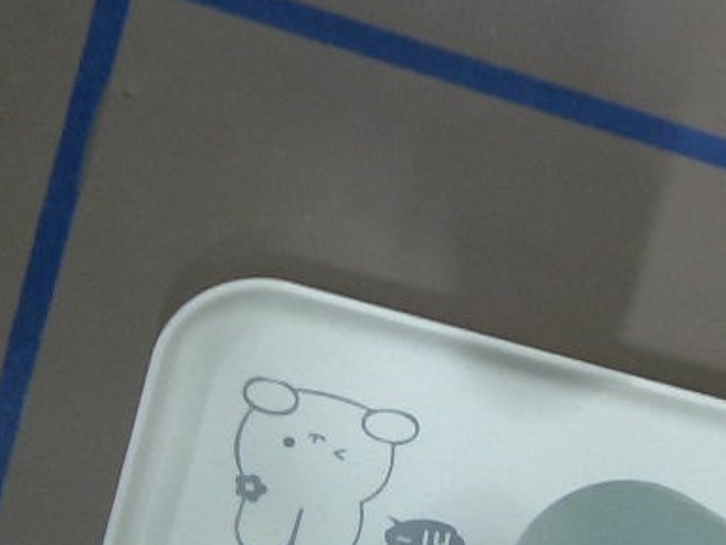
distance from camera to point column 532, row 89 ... 26 cm.
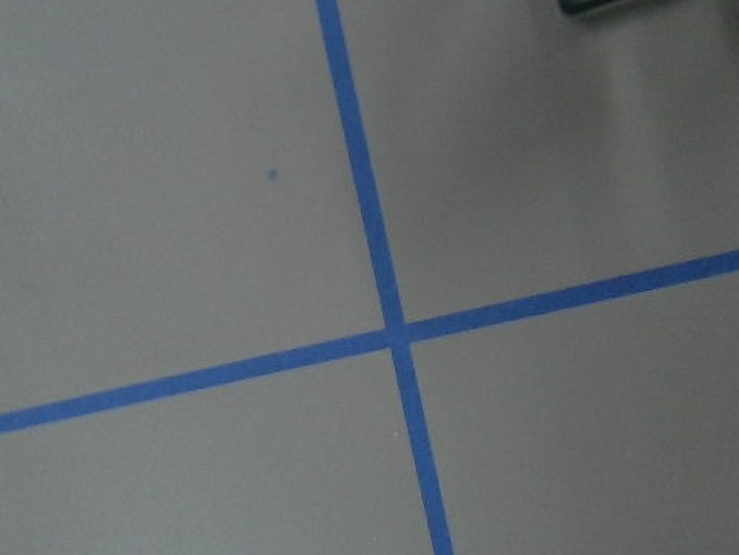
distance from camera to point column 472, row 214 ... 36 cm.
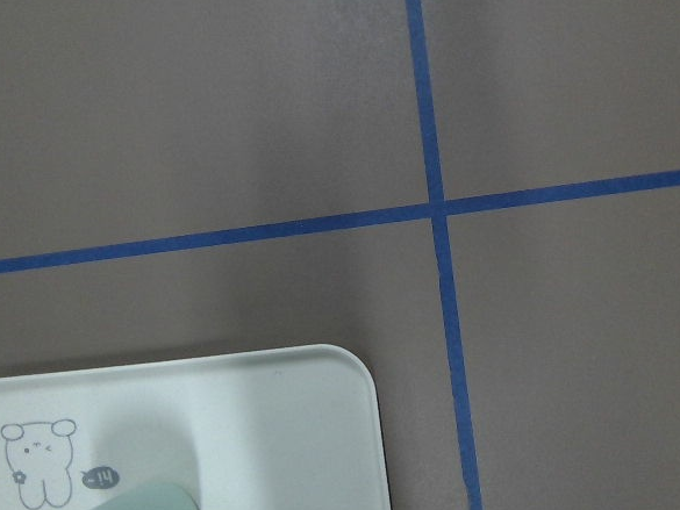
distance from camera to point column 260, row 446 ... 37 cm.
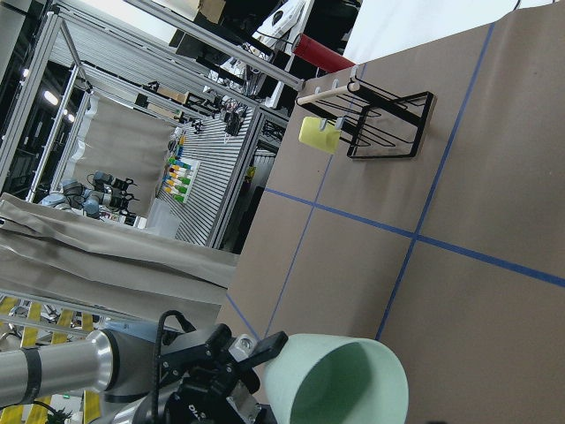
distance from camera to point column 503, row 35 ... 68 cm.
